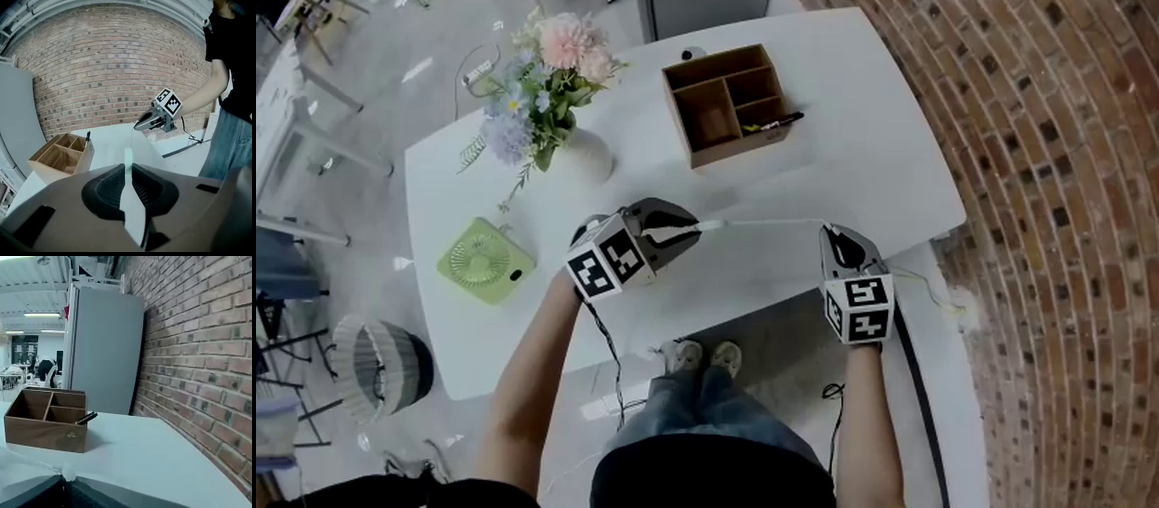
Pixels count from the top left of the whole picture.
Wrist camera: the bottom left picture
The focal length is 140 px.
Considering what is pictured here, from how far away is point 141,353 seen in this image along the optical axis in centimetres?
125.9

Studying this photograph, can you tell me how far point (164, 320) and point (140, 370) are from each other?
1.404 ft

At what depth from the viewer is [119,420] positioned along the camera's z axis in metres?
0.552

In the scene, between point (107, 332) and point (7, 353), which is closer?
point (107, 332)

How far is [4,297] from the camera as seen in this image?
2693 millimetres

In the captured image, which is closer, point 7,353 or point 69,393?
point 69,393

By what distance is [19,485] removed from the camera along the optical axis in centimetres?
13.6

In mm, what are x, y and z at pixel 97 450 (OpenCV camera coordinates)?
(-61, 165, 318)

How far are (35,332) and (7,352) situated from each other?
1.094 meters

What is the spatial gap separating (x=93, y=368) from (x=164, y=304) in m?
0.653

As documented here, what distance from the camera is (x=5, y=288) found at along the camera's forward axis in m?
2.498

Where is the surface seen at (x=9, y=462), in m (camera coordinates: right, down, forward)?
(-0.208, 0.154, 0.174)

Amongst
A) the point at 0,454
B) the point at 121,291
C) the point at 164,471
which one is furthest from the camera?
the point at 121,291

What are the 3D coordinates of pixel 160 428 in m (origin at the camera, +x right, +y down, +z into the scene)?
(0.142, 0.176, 0.571)

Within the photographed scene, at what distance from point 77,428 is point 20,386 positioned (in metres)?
3.997

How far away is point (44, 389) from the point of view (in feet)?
1.221

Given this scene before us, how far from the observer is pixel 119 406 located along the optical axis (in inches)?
44.94

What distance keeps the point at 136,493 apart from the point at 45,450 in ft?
0.681

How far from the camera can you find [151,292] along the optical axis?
1145 millimetres

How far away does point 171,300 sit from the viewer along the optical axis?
90.3cm

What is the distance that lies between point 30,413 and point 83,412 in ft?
0.539

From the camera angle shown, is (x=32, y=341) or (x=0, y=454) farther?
(x=32, y=341)

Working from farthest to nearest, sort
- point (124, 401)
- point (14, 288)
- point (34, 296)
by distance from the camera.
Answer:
point (34, 296) > point (14, 288) > point (124, 401)
